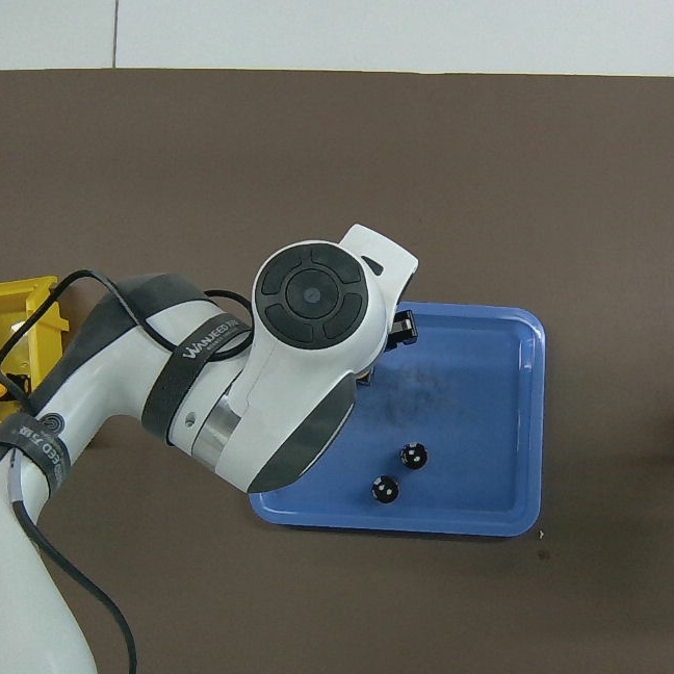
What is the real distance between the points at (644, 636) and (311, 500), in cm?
41.6
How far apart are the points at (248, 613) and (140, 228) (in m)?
0.481
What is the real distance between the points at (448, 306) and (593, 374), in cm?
19.2
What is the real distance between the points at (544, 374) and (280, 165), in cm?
41.6
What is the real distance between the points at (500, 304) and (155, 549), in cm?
50.2
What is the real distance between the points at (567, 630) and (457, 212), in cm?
51.3
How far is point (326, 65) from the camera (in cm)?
89.6
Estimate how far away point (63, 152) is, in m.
0.884
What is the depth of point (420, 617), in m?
0.822
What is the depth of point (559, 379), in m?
0.854
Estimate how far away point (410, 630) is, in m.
0.821
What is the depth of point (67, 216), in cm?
88.0
